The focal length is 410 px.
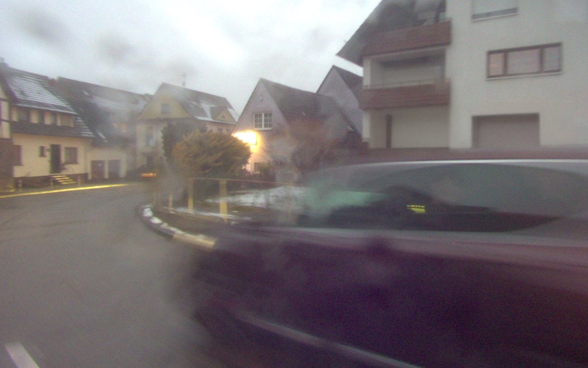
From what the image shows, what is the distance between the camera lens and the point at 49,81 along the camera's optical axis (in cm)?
3696

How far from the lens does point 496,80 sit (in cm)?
1806

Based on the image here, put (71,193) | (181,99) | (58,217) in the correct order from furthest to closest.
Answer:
(181,99) → (71,193) → (58,217)

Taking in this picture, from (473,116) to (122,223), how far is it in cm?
1541

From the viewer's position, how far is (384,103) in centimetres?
2068

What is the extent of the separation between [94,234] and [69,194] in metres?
16.6

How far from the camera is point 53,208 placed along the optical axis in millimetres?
16764

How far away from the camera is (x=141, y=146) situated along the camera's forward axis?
4960cm

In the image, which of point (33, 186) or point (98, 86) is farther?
point (98, 86)

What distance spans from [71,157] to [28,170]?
15.7 feet

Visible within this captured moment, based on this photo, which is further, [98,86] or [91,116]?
[98,86]

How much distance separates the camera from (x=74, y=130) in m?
34.8

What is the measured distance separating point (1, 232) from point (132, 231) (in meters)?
2.89

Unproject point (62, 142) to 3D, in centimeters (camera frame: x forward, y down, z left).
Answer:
(3353, -330, 1859)

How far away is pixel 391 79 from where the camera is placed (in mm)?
22140

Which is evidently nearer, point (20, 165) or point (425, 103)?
point (425, 103)

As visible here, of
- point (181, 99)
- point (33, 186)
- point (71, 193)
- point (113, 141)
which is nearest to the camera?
point (71, 193)

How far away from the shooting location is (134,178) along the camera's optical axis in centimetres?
4213

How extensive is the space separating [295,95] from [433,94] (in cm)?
1319

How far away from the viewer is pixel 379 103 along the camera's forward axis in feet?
74.0

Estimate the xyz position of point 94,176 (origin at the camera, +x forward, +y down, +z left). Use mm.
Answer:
(38192, -737, 18156)

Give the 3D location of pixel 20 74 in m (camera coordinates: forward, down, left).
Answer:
(33.97, -8.69, 22.32)

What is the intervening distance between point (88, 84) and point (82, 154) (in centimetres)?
1599
